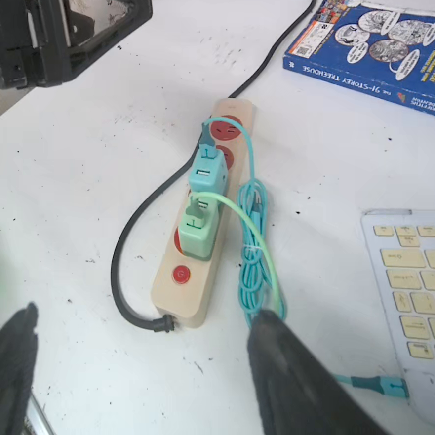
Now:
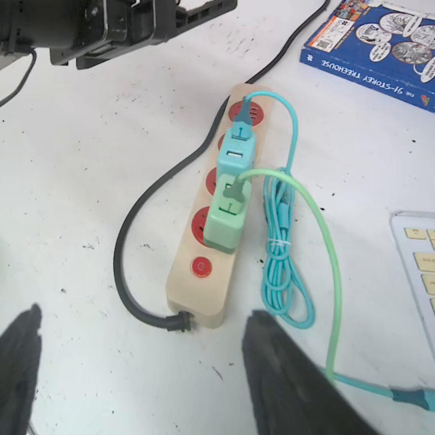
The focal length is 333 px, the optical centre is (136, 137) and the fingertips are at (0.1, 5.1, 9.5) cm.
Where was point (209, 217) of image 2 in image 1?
[180, 232]
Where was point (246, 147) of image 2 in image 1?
[213, 165]
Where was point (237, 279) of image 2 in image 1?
[218, 283]
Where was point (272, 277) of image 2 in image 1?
[246, 280]
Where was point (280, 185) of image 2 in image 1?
[251, 196]
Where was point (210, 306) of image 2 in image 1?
[189, 309]
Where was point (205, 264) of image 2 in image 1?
[184, 272]
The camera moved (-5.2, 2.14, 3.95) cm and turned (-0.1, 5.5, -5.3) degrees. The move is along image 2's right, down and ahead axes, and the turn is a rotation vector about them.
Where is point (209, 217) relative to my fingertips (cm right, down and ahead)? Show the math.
In image 1: (180, 232)
Lens distortion: small
With the camera's turn undone = (180, 232) rotated by (0.1, -5.5, 5.3) degrees = (139, 233)
Disparity in x = 139 - 209 = -70 px
Pixels from centre = 139 - 136 = 3 px
Depth = (focal length · move right - pixels from centre · move ahead) / disparity = (333 · (-5.2) - 3 · 3.95) / (-70) = (-1731.6 - 11.85) / (-70) = -1743.45 / (-70) = 24.9 cm
Right of the camera ≈ 5.5 cm
Down from the camera ≈ 5.6 cm
From the fingertips = (right, down, depth) - fingertips = (5.5, 5.6, 24.9) - (0.1, 5.1, 9.5) = (5.4, 0.5, 15.4) cm
Would closing now pinch that exact spot? no
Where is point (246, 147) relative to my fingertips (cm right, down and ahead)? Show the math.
In image 1: (213, 165)
Lens distortion: small
With the camera's turn undone = (213, 165) rotated by (0.1, -5.5, 5.3) degrees = (177, 169)
Disparity in x = 177 - 246 = -69 px
Pixels from centre = 177 - 136 = 41 px
Depth = (focal length · move right - pixels from centre · move ahead) / disparity = (333 · (-5.2) - 41 · 3.95) / (-69) = (-1731.6 - 161.95) / (-69) = -1893.55 / (-69) = 27.4 cm
Right of the camera = (x - centre x) · depth / focal length = (246 - 136) · 27.4 / 333 = 9.1 cm
Down from the camera = (y - centre y) · depth / focal length = (147 - 137) · 27.4 / 333 = 0.8 cm
From the fingertips = (right, down, depth) - fingertips = (9.1, 0.8, 27.4) - (0.1, 5.1, 9.5) = (9.0, -4.3, 17.9) cm
Would closing now pinch that exact spot? no
